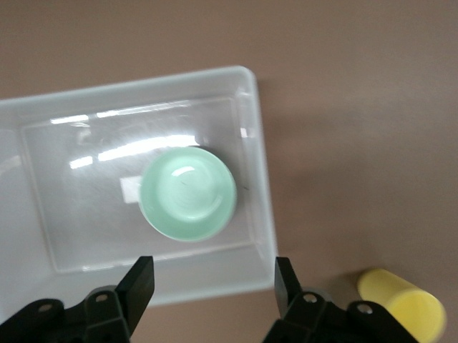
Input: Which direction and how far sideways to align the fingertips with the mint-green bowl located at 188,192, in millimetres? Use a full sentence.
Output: Measured left/right from the fingertips, the mint-green bowl located at 188,192 sits 50mm left.
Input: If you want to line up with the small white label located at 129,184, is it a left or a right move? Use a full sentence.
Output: Relative to the gripper, the small white label located at 129,184 is on the left.
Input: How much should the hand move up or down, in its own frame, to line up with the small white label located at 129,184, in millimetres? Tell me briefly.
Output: The gripper should go 30mm up.
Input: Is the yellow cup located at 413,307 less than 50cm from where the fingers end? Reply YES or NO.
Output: YES
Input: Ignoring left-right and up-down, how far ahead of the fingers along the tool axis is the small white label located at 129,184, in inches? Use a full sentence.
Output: The approach depth from the fingertips to the small white label located at 129,184 is about 8.8in.
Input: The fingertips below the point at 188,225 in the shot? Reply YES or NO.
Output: YES.
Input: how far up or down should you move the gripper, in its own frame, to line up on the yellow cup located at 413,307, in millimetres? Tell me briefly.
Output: Move 137mm down.
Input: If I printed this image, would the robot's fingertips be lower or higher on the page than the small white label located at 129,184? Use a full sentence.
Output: In the image, the robot's fingertips appear lower than the small white label located at 129,184.
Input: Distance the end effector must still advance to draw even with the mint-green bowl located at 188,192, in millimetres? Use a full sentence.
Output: Depth-wise, along the approach, the mint-green bowl located at 188,192 lies in front of the fingers by 229mm.
